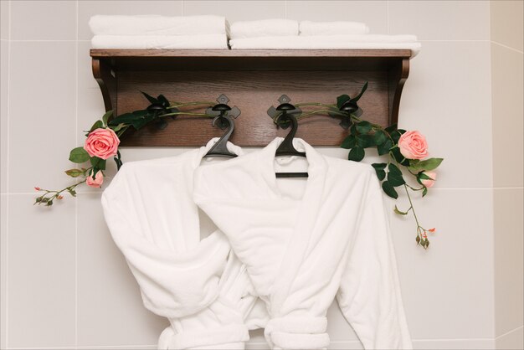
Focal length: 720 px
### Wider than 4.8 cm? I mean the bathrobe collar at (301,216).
yep

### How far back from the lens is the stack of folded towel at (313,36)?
157.2 cm

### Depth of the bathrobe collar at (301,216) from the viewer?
154.7 cm

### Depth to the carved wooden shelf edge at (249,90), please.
167.9 cm

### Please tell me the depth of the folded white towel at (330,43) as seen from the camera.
156.2 cm

